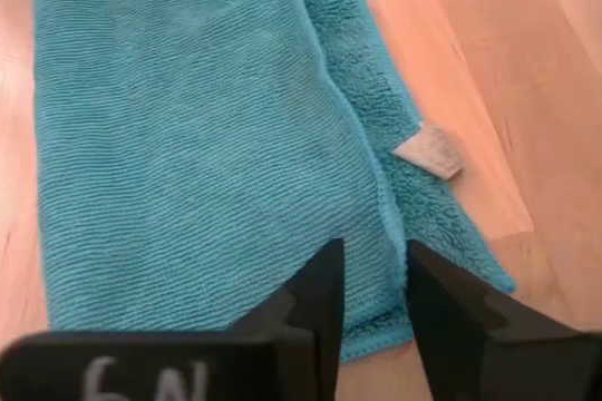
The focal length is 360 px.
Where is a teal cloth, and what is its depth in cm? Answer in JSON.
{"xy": [227, 113], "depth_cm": 14.6}
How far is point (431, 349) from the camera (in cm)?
8.3
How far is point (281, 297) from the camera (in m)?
0.071
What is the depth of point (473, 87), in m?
0.148
